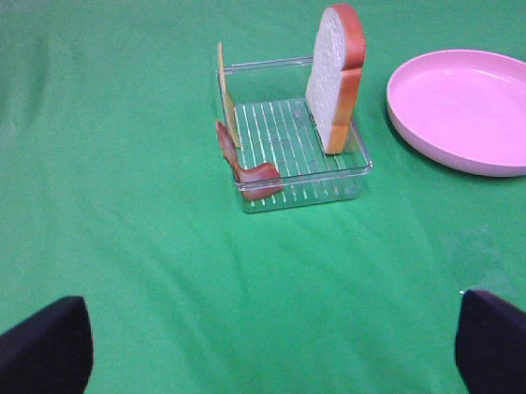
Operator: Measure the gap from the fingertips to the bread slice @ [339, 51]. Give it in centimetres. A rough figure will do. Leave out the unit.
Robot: 37
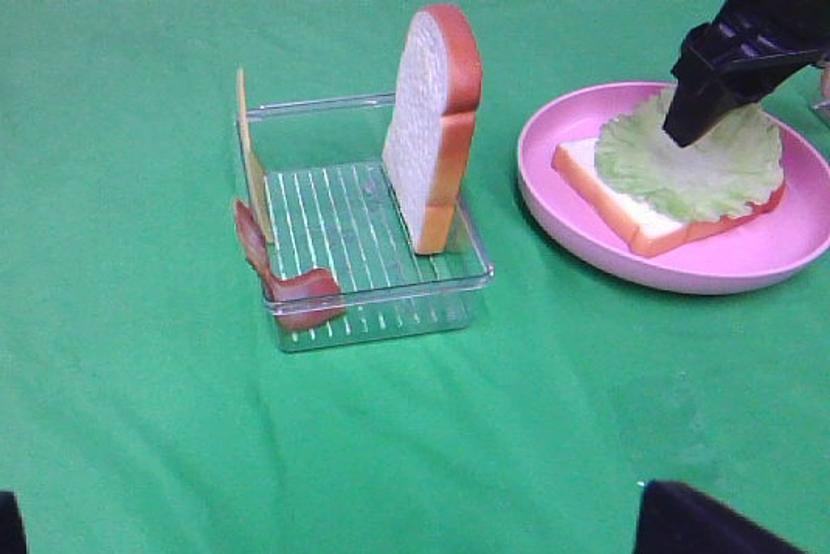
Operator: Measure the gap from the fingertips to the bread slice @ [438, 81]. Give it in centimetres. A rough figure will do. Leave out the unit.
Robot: 37
